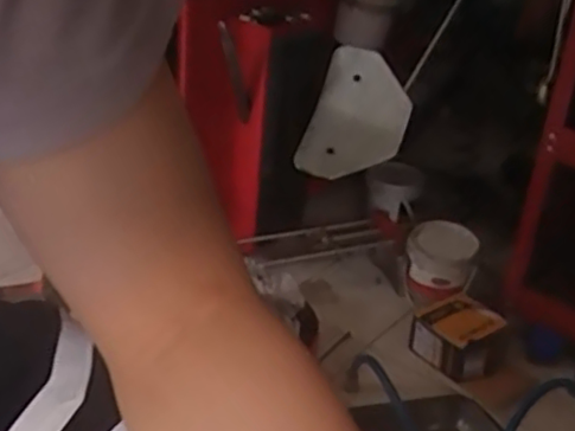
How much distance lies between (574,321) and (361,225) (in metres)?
0.405

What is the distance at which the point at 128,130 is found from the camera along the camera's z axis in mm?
303

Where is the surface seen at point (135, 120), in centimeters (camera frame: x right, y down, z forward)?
(-6.0, -3.8, 30.2)

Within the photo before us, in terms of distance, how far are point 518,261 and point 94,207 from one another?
1119 mm

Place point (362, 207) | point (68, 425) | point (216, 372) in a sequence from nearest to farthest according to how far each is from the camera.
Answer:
1. point (216, 372)
2. point (68, 425)
3. point (362, 207)

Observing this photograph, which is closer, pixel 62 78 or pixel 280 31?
pixel 62 78

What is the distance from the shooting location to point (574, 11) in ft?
3.365

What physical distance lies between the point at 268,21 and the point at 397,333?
0.558 meters

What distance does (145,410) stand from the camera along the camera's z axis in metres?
0.316

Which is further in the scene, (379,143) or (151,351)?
(379,143)

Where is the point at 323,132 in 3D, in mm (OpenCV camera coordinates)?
(59, -139, 1258)

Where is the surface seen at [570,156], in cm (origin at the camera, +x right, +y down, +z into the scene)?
(40.7, -8.4, 108.2)

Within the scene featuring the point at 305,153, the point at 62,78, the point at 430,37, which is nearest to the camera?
the point at 62,78

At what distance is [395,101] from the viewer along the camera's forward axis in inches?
47.75

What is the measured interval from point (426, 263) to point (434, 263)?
1.5cm

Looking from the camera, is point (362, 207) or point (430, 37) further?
point (362, 207)

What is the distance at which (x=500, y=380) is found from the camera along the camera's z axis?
114.5 cm

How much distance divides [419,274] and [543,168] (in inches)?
11.70

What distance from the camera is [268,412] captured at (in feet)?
0.981

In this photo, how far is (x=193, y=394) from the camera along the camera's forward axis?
30.5cm

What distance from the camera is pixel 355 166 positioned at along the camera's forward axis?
120.8 centimetres

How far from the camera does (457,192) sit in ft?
5.293

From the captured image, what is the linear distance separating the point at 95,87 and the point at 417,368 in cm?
106.1
